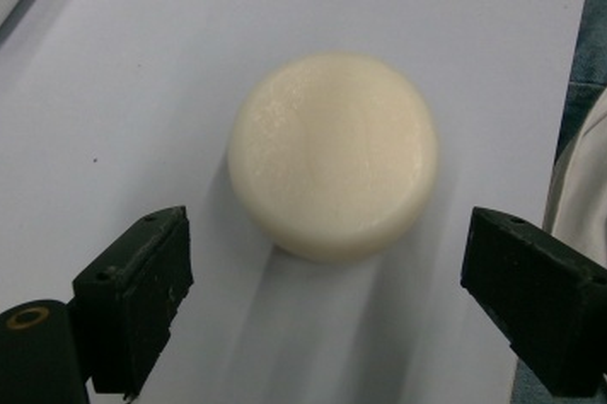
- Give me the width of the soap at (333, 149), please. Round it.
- 6cm
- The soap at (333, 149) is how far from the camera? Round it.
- 11cm
